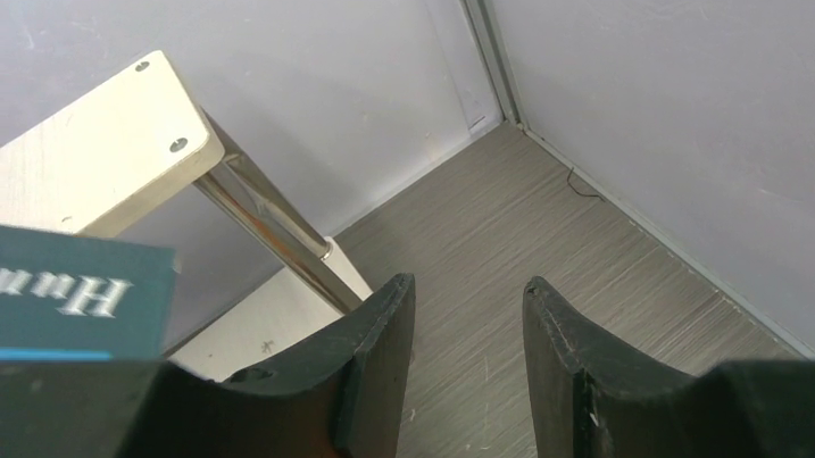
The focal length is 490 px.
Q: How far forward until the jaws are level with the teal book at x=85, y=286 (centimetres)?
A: 2.9 cm
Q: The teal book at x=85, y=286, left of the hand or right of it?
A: left
